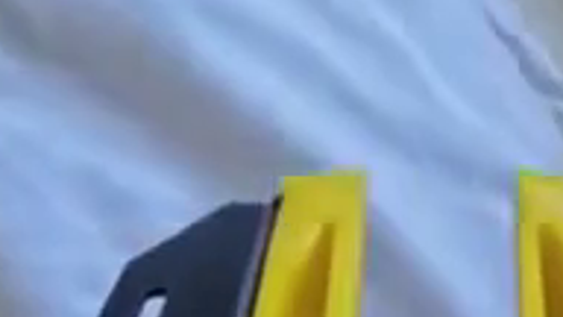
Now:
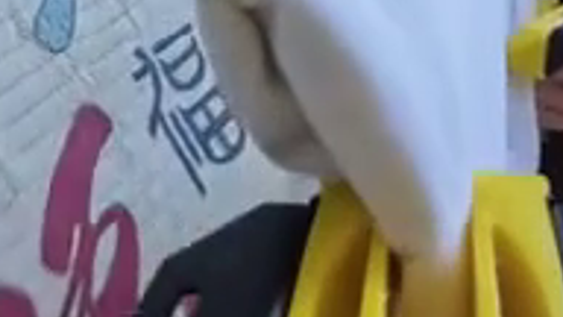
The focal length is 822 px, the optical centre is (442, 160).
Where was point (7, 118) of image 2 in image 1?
out of view
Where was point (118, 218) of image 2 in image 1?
out of view
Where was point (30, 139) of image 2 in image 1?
out of view
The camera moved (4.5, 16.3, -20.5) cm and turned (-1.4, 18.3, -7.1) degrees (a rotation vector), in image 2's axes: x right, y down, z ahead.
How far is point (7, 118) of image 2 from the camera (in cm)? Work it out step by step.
Same point in image 1: out of view, so can't triangulate
Depth by eye: about 34.3 cm
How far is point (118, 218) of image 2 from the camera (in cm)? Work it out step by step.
Same point in image 1: out of view, so can't triangulate
Depth by eye: about 39.8 cm
